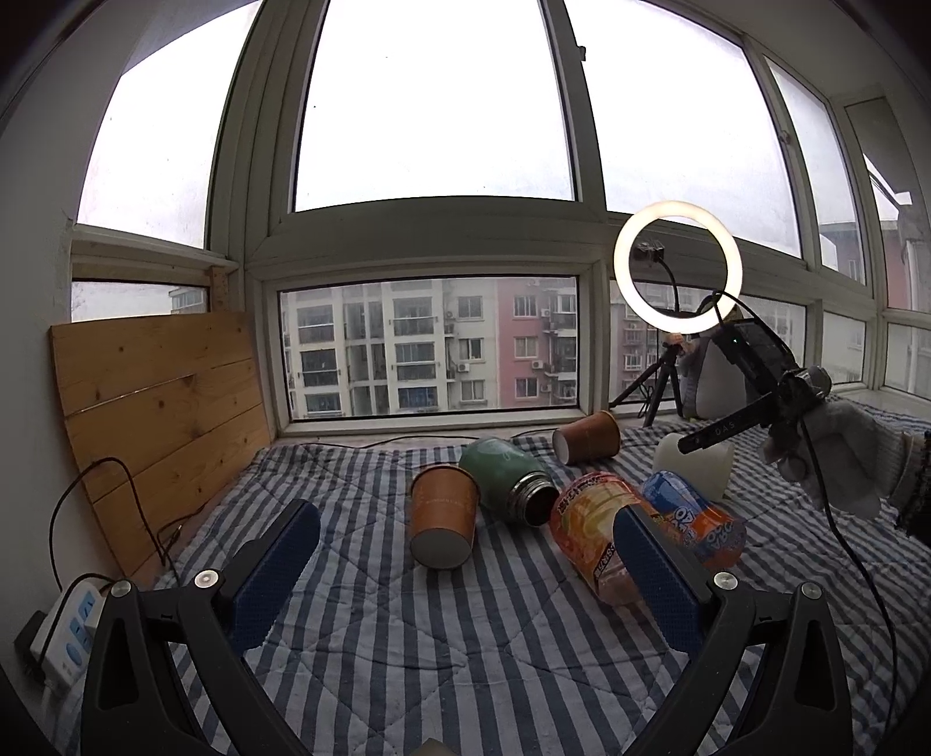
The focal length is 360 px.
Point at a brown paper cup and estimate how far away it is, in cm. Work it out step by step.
Location: (444, 492)
Edges: (411, 515), (475, 517)
Size in the image = √((475 − 411)² + (517 − 515)²) = 64 px
Real size ≈ 5.8 cm
Distance = focal length × real size / size in the image = 360 × 5.8 / 64 = 32.6 cm
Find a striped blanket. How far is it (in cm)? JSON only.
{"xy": [499, 655], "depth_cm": 19.8}
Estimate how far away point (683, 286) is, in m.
0.667
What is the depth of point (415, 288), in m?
0.700
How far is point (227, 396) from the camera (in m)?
0.513
